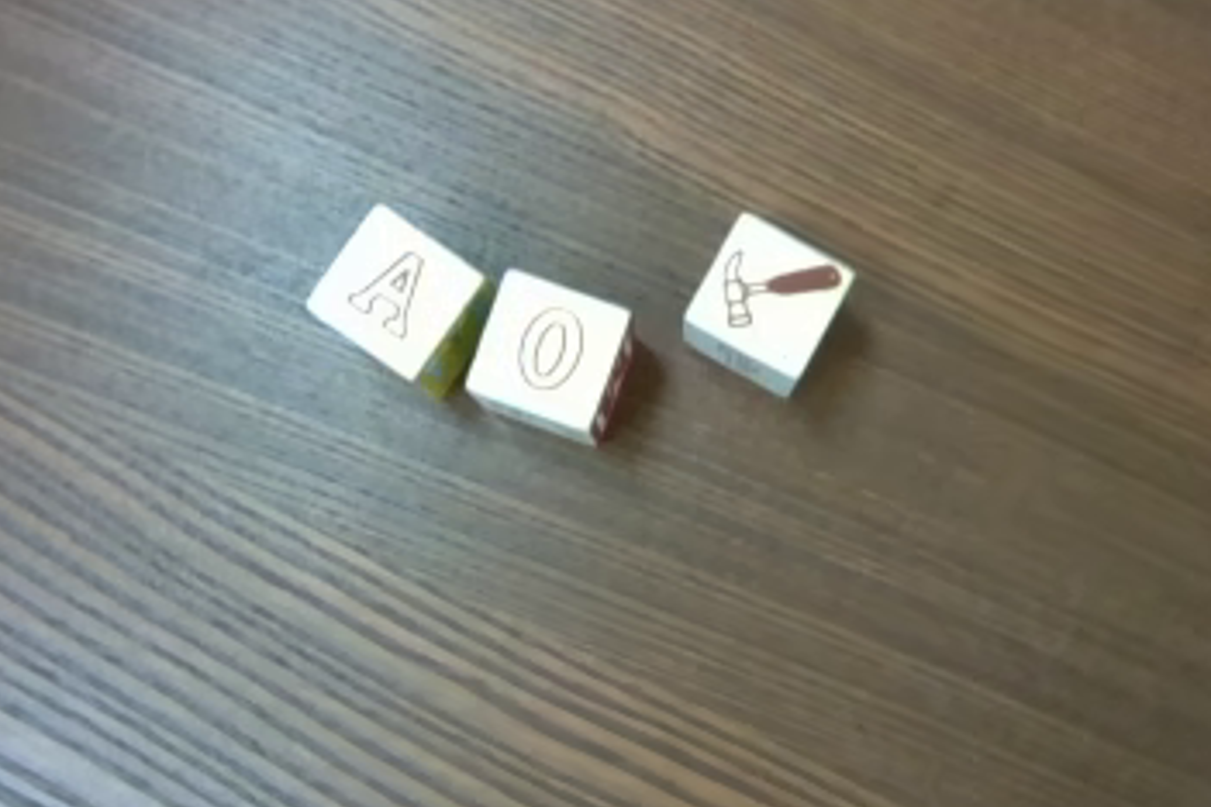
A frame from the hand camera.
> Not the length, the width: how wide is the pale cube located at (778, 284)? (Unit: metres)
0.030 metres
